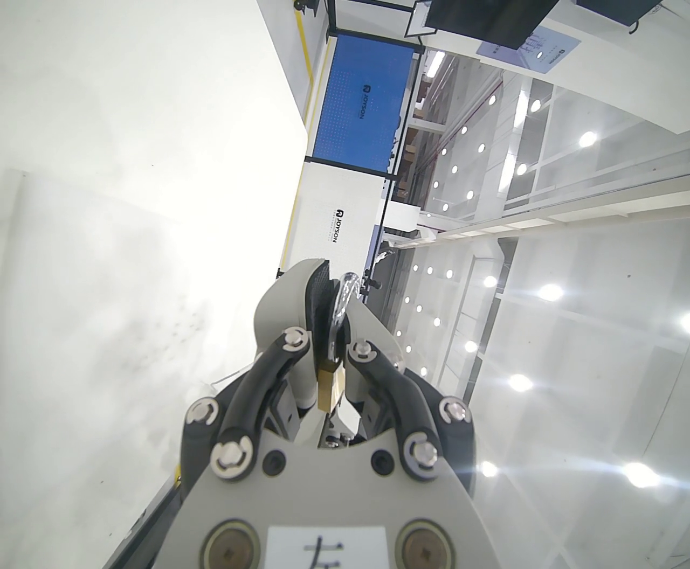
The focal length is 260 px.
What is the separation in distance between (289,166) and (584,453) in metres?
6.536

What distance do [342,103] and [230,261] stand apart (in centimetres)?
351.0

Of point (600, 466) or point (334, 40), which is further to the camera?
point (600, 466)

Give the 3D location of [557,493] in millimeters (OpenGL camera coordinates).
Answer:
(4136, -3910, -4349)

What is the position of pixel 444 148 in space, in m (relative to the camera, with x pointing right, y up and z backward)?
(3.036, 3.809, -7.057)

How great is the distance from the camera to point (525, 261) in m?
5.582

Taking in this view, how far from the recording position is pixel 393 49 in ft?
9.759

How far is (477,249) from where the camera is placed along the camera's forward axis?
20.751 ft

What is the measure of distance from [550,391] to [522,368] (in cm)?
66.8

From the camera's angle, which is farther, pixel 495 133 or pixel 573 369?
pixel 495 133

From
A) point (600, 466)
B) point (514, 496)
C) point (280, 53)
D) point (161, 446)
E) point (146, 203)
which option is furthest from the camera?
point (514, 496)

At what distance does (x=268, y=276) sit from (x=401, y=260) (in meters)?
7.994

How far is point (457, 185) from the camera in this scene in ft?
21.730

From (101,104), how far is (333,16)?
12.997 ft

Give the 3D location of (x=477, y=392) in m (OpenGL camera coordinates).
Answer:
(3.550, -2.692, -6.299)

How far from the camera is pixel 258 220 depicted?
42.1cm

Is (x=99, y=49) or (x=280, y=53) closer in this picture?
(x=99, y=49)

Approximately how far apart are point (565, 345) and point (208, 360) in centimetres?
630.2

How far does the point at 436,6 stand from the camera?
6.101 ft

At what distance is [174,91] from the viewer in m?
0.179

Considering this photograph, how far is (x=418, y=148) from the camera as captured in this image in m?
7.594

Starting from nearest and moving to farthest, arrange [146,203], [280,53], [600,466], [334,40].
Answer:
[146,203], [280,53], [334,40], [600,466]

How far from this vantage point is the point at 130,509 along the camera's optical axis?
264 mm
